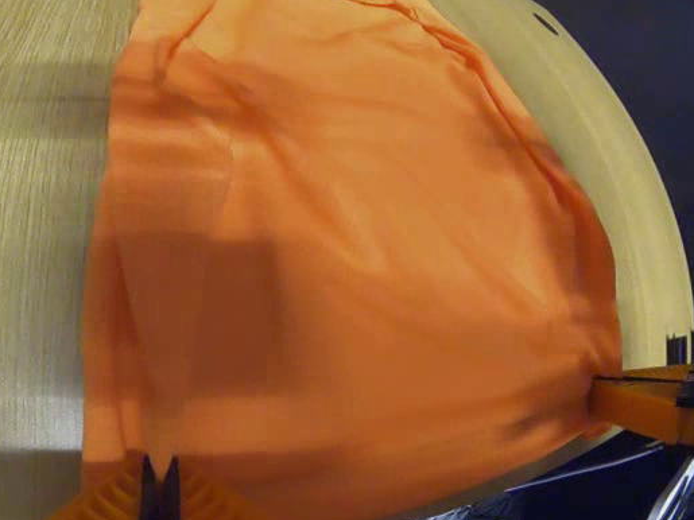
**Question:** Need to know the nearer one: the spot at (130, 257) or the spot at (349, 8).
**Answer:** The spot at (130, 257).

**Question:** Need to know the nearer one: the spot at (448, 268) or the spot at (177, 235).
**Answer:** The spot at (177, 235).

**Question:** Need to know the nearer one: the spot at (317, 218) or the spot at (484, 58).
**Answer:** The spot at (317, 218).

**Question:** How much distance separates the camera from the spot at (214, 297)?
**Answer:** I'd say 151 mm.

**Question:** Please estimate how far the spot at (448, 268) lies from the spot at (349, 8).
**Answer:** Close to 204 mm.

